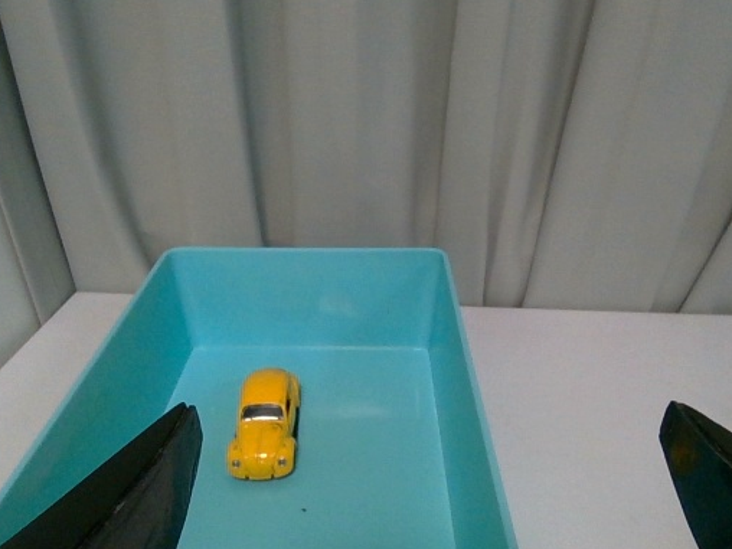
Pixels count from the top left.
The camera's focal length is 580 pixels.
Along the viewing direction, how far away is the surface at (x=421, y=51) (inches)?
17.8 inches
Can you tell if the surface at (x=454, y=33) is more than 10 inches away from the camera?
Yep
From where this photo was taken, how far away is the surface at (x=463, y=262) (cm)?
54.6 centimeters
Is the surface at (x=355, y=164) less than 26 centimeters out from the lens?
Nope
